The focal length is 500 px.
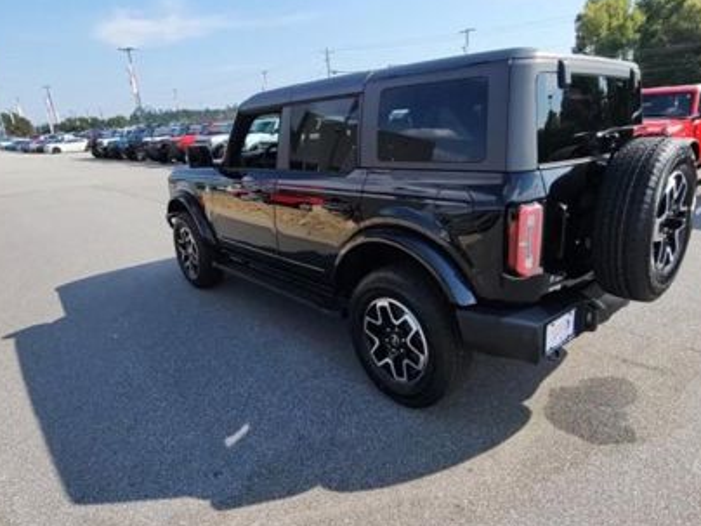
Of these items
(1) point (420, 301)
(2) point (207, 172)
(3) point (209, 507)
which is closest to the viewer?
(3) point (209, 507)

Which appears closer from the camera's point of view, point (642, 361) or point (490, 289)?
point (490, 289)

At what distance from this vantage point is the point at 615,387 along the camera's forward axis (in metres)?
3.01

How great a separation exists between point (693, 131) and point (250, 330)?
853 centimetres

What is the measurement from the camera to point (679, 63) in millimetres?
39729

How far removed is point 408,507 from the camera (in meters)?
2.23

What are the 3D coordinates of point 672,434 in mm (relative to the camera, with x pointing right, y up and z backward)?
(1673, -892, -2559)

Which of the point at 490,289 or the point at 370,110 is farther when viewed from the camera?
the point at 370,110

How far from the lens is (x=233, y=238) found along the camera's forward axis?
15.3ft

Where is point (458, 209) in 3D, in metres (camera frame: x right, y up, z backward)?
(0.55, 0.27, -2.53)

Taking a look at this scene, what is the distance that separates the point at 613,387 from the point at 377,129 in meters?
2.12

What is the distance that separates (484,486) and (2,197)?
1616cm

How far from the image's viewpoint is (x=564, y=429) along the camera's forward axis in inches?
105

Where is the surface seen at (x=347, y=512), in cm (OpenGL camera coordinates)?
(-1, -111, -223)

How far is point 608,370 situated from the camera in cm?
319

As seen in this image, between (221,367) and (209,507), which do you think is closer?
(209,507)

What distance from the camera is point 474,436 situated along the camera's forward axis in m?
2.68

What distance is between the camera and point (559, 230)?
252 cm

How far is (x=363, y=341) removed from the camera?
3.17 meters

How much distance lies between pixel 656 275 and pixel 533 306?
0.78m

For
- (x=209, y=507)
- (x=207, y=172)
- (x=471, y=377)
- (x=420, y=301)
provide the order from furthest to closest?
(x=207, y=172)
(x=471, y=377)
(x=420, y=301)
(x=209, y=507)

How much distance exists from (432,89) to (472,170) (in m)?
0.55

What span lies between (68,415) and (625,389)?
11.2 ft
